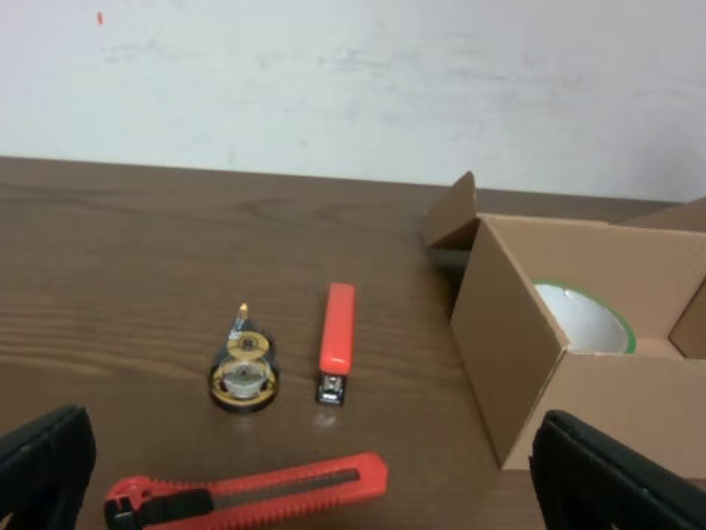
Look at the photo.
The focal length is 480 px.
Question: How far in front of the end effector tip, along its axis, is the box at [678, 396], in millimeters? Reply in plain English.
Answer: Ignoring sideways offset, the box at [678, 396] is ahead of the fingertips along the approach axis by 115mm.

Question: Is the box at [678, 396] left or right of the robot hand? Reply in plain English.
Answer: The box at [678, 396] is positioned to the gripper's right.

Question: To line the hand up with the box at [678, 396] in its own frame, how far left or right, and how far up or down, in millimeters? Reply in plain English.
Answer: The sideways and vertical offset from the gripper's axis to the box at [678, 396] is 186mm to the right and 92mm down.

